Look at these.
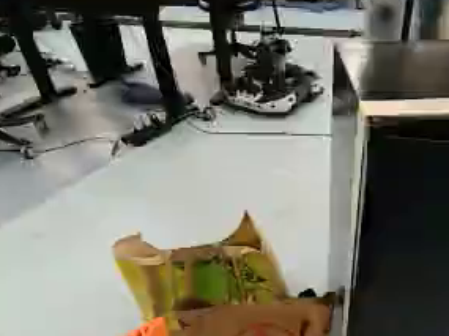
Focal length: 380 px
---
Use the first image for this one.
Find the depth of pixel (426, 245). The z-distance from the camera to pixel (426, 245) is 0.52 metres.
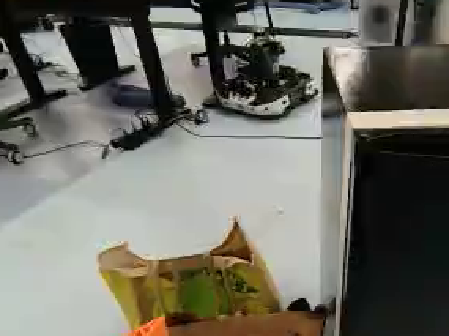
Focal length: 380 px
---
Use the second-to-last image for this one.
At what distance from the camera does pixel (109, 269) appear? The range from the camera to pixel (109, 269) is 1.50 metres.
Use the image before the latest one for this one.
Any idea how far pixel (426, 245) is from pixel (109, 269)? Taking depth into account, pixel (426, 245) and pixel (109, 269) are 1.25 metres apart.
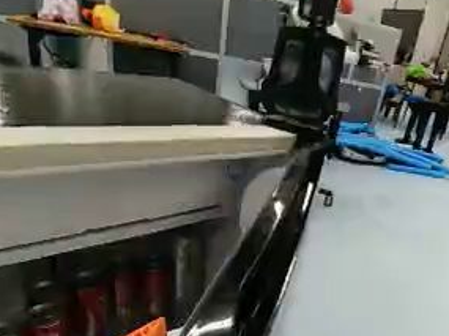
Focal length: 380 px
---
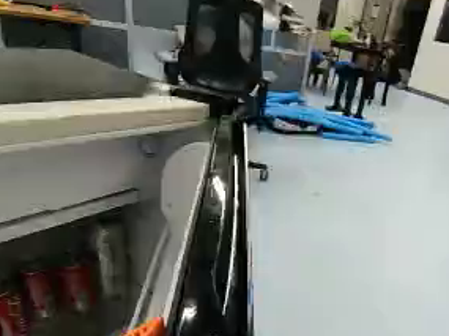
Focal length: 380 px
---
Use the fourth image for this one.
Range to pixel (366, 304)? The z-distance from the camera to pixel (366, 304) is 1.35 metres.
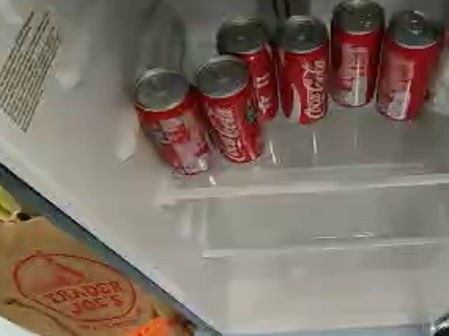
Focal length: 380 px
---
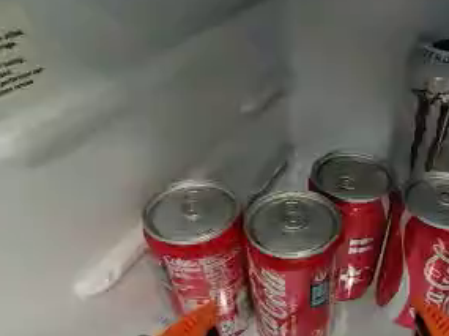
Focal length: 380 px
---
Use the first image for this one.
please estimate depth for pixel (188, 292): The distance from the camera to pixel (188, 292) is 1.12 metres.
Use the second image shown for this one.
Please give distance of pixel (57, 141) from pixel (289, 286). Taking depth into account, pixel (57, 141) and pixel (289, 286) are 1.86 metres apart.
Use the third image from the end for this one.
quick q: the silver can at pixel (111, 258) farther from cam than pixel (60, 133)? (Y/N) Y.
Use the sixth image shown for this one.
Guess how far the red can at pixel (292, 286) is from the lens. The red can at pixel (292, 286) lies at roughly 0.19 metres from the camera.
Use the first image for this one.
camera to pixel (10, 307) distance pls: The camera is separated from pixel (10, 307) by 1.40 metres.
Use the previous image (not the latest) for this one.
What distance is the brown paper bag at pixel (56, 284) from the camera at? The image puts the brown paper bag at pixel (56, 284) at a depth of 0.64 metres.
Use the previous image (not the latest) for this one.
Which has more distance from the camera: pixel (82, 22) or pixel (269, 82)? Of pixel (269, 82) and pixel (82, 22), the camera is farther from pixel (269, 82).
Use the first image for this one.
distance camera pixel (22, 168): The distance between the lens and pixel (22, 168) is 2.35 metres.
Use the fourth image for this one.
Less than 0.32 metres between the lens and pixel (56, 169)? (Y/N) N.
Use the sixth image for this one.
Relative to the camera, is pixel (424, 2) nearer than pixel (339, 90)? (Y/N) Y.
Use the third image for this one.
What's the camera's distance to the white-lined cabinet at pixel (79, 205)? The white-lined cabinet at pixel (79, 205) is at a depth of 0.49 metres.
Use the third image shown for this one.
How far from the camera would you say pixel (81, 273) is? The camera sees pixel (81, 273) at a depth of 0.68 metres.
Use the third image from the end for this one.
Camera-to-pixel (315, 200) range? The depth of pixel (315, 200) is 2.25 metres.
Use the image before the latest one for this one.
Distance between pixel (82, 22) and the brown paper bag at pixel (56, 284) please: Measured point to point, pixel (82, 22) and the brown paper bag at pixel (56, 284) are 0.44 metres apart.
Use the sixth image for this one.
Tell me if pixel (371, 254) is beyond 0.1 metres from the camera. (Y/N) Y.
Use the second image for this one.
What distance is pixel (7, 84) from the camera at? Pixel (7, 84) appears at a camera distance of 3.73 metres.
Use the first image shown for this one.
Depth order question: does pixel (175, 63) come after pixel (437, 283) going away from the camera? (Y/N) Y.
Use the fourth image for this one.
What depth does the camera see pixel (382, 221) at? Pixel (382, 221) has a depth from the camera of 2.06 metres.
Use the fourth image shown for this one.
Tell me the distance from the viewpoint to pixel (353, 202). Pixel (353, 202) lies at roughly 2.28 metres from the camera.
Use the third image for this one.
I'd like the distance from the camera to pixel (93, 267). In camera coordinates, pixel (93, 267) has a depth of 0.70 metres.
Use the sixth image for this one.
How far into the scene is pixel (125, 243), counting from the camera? Pixel (125, 243) is at a depth of 0.23 metres.
